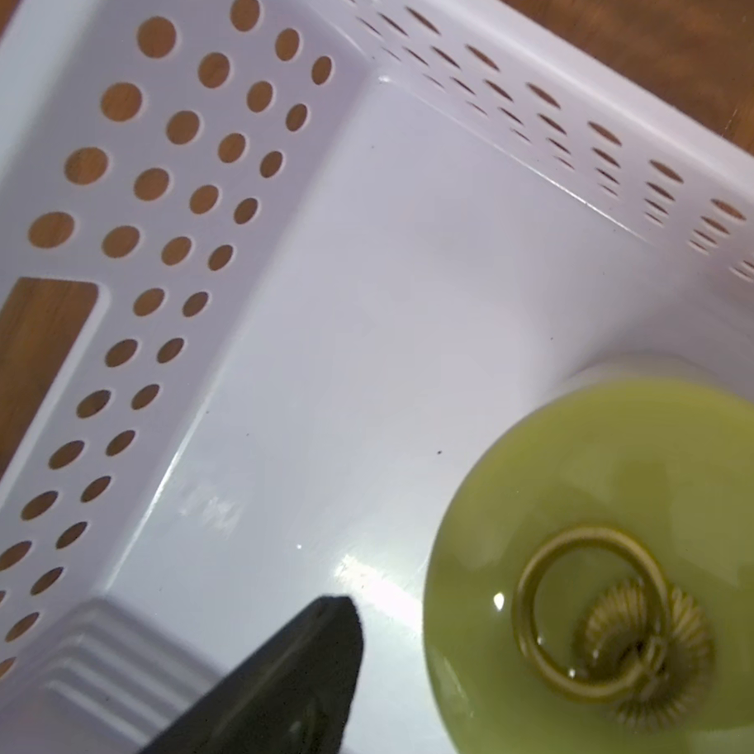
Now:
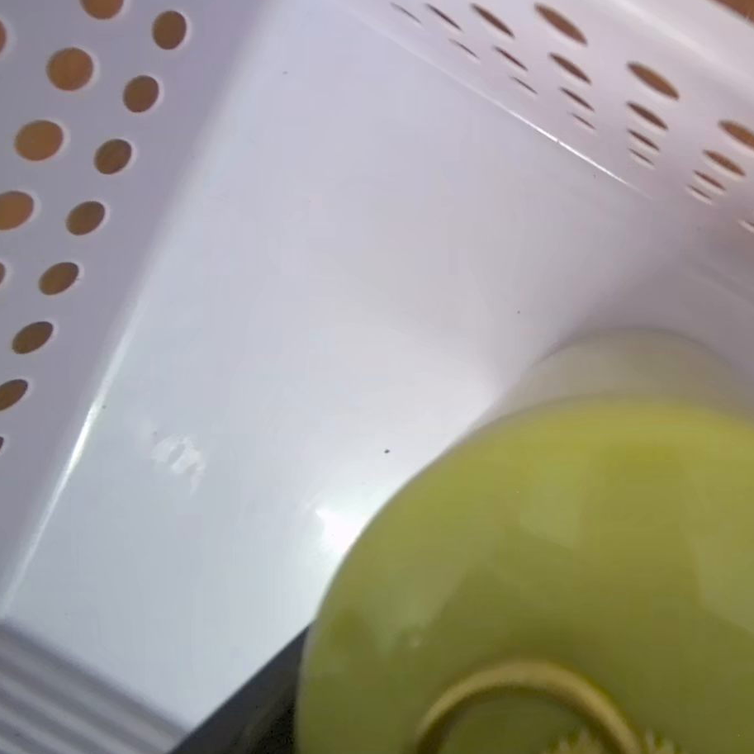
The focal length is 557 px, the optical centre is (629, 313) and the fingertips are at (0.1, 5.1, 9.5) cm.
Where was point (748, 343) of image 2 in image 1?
[736, 365]
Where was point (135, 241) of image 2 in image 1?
[247, 277]
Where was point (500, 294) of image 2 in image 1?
[537, 323]
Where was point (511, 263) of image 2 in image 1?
[546, 299]
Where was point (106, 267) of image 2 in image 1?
[225, 296]
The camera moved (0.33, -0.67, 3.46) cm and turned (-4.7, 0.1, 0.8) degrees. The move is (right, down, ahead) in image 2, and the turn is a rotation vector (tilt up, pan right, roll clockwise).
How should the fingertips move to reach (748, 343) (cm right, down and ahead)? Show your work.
Same point in image 1: (736, 365)
Lens distortion: small, but non-square pixels can throw off triangulation
Depth ~ 14.4 cm
Right of the camera = (x - centre x) * depth / focal length = (748 - 629) * 14.4 / 557 = 3.1 cm
Down from the camera = (y - centre y) * depth / focal length = (343 - 313) * 14.4 / 557 = 0.8 cm
From the fingertips = (right, down, depth) - fingertips = (3.1, 0.8, 14.4) - (0.1, 5.1, 9.5) = (3.0, -4.3, 4.9) cm
If I closed now, would that point be between the fingertips? no
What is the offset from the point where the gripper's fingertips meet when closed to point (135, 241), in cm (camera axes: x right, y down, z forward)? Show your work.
Same point in image 1: (247, 277)
Lens distortion: small
Without the rotation = (247, 277) rotated by (4.7, -0.1, -0.8) degrees = (242, 236)
Shift in x = 242 - 135 = 107 px
Pixels from centre = 242 - 629 = -387 px
Depth = (focal length * move right - pixels from centre * move ahead) / shift = (557 * 0.33 - (-387) * 3.46) / 107 = (183.81 - (-1339.02)) / 107 = 1522.83 / 107 = 14.2 cm
Right of the camera = (x - centre x) * depth / focal length = (135 - 629) * 14.2 / 557 = -12.6 cm
Down from the camera = (y - centre y) * depth / focal length = (241 - 313) * 14.2 / 557 = -1.8 cm
From the fingertips = (right, down, depth) - fingertips = (-12.6, -1.8, 14.2) - (0.1, 5.1, 9.5) = (-12.7, -6.9, 4.7) cm
If I closed now, would that point be between the fingertips? no
